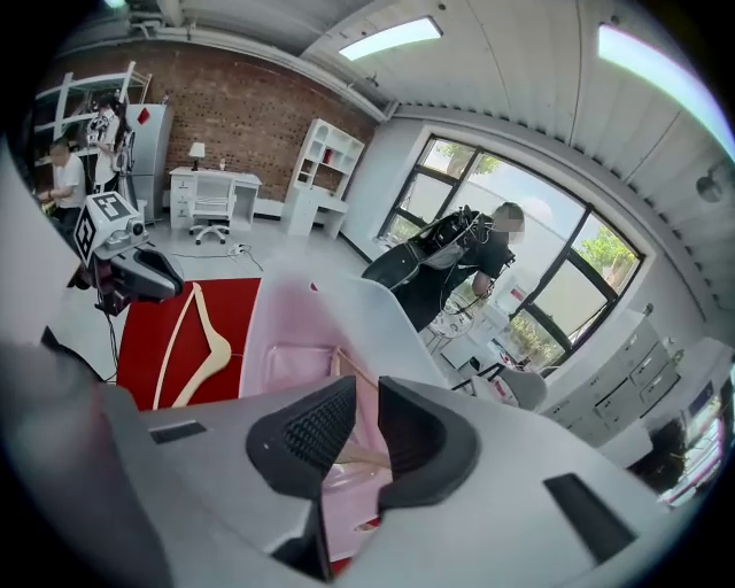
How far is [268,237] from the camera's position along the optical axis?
2.476 m

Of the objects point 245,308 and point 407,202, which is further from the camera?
point 407,202

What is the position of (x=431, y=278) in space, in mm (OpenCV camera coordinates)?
(402, -80, 1024)

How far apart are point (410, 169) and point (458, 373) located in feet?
11.020

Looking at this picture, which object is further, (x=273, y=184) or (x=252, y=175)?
(x=273, y=184)

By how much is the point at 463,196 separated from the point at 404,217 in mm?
1104

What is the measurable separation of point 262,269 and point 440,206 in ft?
9.107

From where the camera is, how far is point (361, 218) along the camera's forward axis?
3315 millimetres

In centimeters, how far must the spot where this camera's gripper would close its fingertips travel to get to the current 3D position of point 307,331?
32.8

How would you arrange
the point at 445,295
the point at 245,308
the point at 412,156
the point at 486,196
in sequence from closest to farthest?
the point at 245,308 → the point at 445,295 → the point at 486,196 → the point at 412,156

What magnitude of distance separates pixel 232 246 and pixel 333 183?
2419 mm

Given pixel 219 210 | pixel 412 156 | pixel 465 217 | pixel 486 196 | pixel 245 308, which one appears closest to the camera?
pixel 245 308

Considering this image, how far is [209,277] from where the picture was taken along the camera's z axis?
4.573 feet

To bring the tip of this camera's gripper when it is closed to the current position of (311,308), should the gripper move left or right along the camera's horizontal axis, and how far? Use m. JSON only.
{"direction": "left", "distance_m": 0.110}

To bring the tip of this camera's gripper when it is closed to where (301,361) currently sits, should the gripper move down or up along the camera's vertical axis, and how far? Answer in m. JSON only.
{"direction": "down", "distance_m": 0.120}

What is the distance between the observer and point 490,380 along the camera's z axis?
131.2 cm

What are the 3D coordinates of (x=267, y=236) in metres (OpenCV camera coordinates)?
(-1.575, -0.888, 2.490)

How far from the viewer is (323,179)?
308.4 cm

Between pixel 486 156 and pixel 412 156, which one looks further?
pixel 412 156

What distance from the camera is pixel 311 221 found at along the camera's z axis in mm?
2991

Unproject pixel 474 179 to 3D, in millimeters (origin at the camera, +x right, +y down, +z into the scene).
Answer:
(1639, -1680, 2087)

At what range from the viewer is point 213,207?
4.953 ft

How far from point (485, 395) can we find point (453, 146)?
348.6 centimetres

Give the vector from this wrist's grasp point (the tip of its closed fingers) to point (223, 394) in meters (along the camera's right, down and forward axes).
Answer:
(-0.274, 0.151, 0.149)

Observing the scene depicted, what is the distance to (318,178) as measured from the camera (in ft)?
9.903

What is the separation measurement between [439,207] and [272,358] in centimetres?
304.4

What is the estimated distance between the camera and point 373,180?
3001 mm
